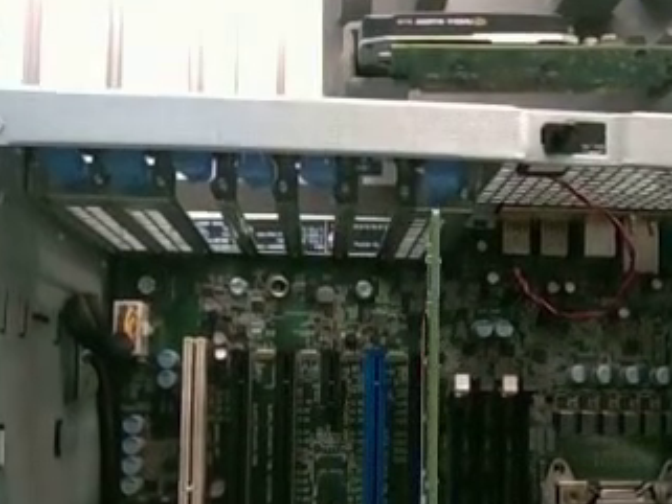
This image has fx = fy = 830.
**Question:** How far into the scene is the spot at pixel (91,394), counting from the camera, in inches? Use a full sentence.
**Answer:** In camera coordinates, the spot at pixel (91,394) has a depth of 14.0 inches.

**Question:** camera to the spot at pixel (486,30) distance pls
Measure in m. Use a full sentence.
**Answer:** The spot at pixel (486,30) appears at a camera distance of 0.346 meters.

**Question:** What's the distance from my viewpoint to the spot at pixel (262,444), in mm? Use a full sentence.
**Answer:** In camera coordinates, the spot at pixel (262,444) has a depth of 371 millimeters.

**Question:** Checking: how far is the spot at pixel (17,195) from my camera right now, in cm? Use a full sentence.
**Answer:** Along the camera's viewing axis, the spot at pixel (17,195) is 27.5 centimeters out.

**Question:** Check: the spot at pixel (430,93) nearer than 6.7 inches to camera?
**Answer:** no

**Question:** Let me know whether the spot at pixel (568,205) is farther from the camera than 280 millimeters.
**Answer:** yes

